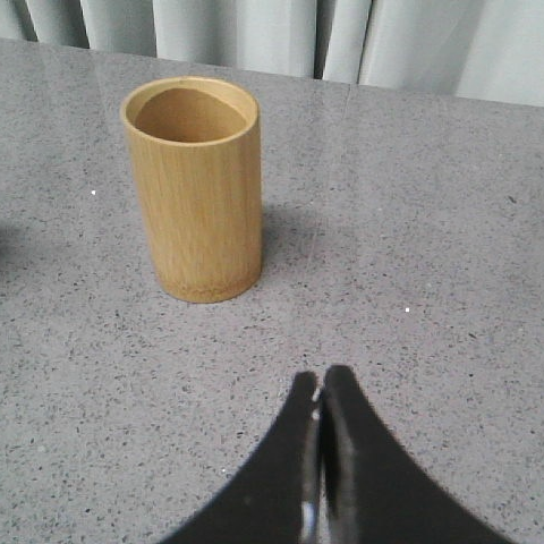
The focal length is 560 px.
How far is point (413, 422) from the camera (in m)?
0.332
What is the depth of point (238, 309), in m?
0.384
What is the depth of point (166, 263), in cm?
36.4
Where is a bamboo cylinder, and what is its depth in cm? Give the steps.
Position in the image: (190, 127)
Endpoints: (182, 77), (228, 298)
Size in the image = √((228 − 182)² + (298 − 77)²) = 226 px
Real size ≈ 14.7 cm
Distance = focal length × real size / size in the image = 560 × 14.7 / 226 = 36.4 cm
